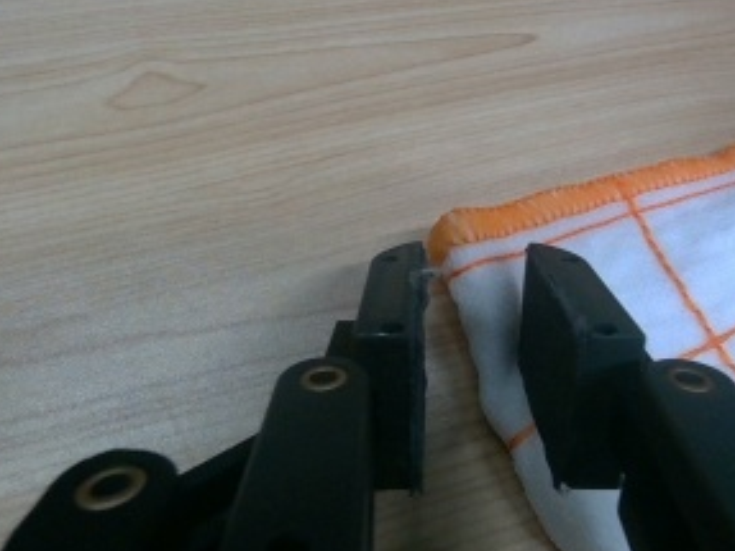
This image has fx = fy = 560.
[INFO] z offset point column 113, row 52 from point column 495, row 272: 43 millimeters
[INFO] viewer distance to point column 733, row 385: 64 millimeters
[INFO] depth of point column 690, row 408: 61 millimeters
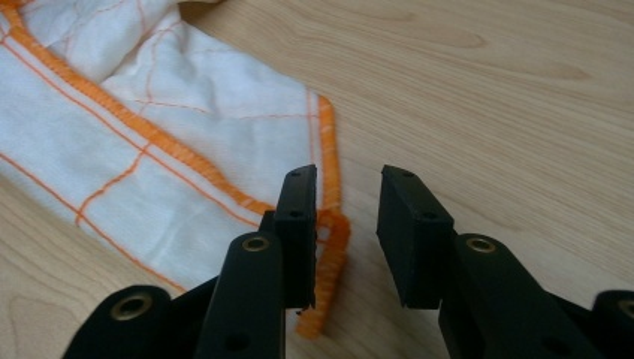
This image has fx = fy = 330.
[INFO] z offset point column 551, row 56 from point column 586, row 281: 53 millimeters
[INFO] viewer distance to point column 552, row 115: 147 millimeters
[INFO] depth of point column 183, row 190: 140 millimeters
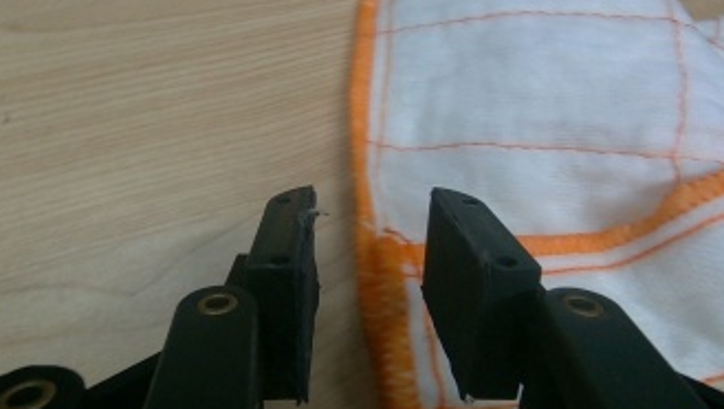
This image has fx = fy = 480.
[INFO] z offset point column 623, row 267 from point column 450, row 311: 56 millimeters
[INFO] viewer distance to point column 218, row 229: 138 millimeters
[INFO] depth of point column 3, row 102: 148 millimeters
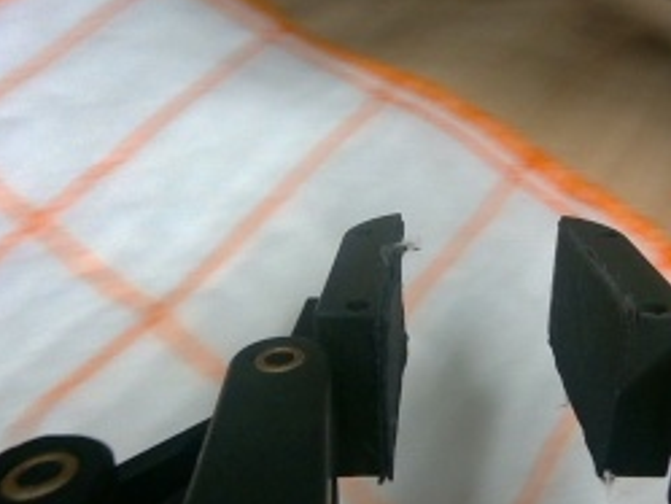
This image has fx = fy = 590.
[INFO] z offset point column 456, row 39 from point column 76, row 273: 37 millimeters
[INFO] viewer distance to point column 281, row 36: 203 millimeters
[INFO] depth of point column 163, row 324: 153 millimeters
